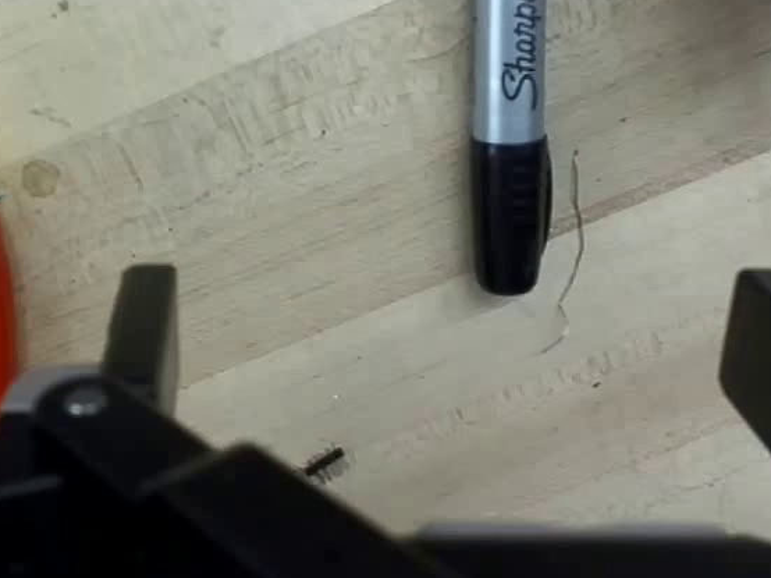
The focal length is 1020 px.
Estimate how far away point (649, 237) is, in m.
0.338
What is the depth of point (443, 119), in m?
0.323
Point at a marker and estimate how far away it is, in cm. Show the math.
Pixel: (508, 148)
Opposite edges: (475, 60), (544, 59)
Span in pixels = √((544 - 475)² + (60 - 59)²) = 69 px
Actual span ≈ 2.0 cm
Distance from the camera = focal length × actual span / span in pixels = 1020 × 2.0 / 69 = 29.6 cm
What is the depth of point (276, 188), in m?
0.327
